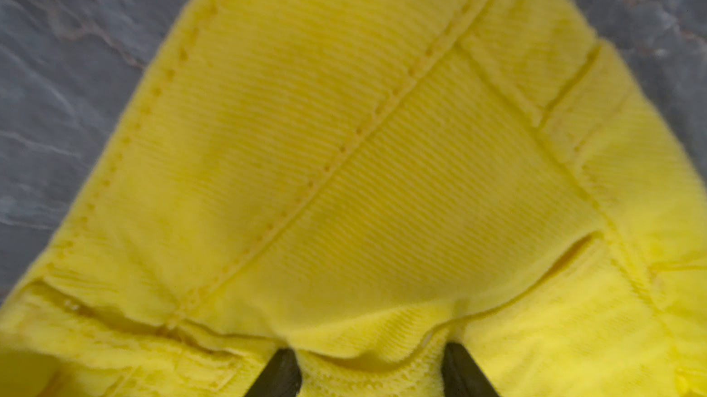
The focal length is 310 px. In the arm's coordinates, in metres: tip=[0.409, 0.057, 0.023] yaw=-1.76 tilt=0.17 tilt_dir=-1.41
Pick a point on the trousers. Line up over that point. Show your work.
Trousers: at (348, 159)
Where the gripper would land: (361, 364)
Offset right in the picture ≈ -0.003 m
Offset up in the picture ≈ 0.063 m
Picture right, in the arm's axes = (cos(yaw), sin(yaw)) = (cos(-1.76), sin(-1.76)) = (-0.188, -0.982)
Picture up, in the arm's axes = (-sin(yaw), cos(yaw)) = (0.982, -0.188)
Move = offset right × picture right + offset up × picture up = -0.003 × (-0.188, -0.982) + 0.063 × (0.982, -0.188) = (0.062, -0.009) m
Target = tip + move = (0.409, 0.057) + (0.062, -0.009) = (0.471, 0.048) m
Distance to move = √(0.062² + (-0.009)²) = 0.063 m
Already lined up (within 0.02 m)? 0.063 ≥ 0.02, so no
